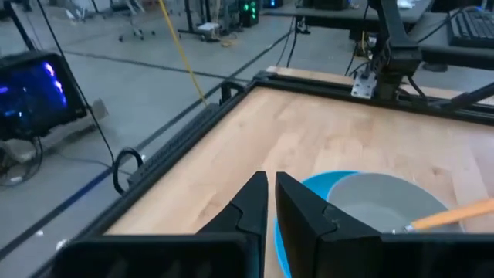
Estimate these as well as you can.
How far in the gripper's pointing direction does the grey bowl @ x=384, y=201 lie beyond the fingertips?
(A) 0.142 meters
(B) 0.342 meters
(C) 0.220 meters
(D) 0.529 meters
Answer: C
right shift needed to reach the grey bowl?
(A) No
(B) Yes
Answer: B
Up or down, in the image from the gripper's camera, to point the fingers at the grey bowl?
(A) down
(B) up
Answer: A
